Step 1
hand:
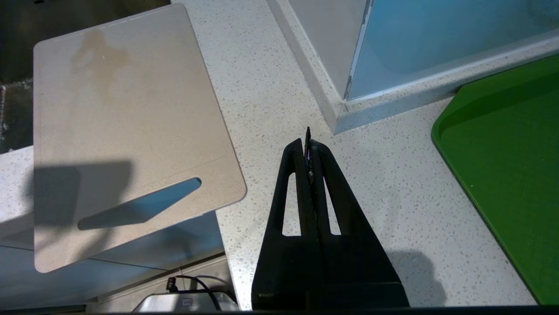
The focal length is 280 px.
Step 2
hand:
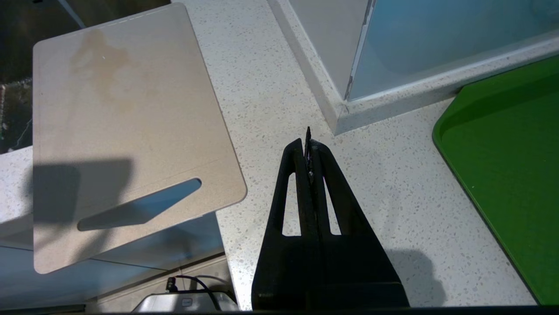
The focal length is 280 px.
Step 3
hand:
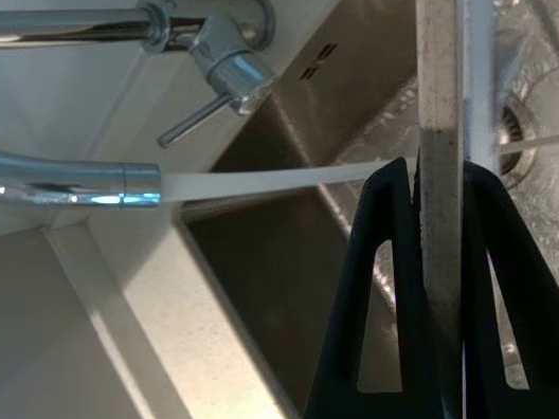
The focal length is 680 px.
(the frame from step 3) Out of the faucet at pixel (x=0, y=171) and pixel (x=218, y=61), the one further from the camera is pixel (x=218, y=61).
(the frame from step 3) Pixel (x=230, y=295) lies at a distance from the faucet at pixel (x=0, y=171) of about 500 mm.
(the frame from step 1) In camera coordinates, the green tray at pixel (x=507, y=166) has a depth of 341 mm.
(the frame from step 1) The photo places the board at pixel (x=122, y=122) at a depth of 379 mm.
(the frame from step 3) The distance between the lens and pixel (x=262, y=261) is 853 mm.
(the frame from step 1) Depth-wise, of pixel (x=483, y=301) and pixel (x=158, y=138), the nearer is pixel (x=483, y=301).
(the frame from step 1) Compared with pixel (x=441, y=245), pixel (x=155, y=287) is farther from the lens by 754 mm.
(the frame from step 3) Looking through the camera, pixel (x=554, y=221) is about 673 mm away.
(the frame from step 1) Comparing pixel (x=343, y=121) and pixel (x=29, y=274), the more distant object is pixel (x=29, y=274).
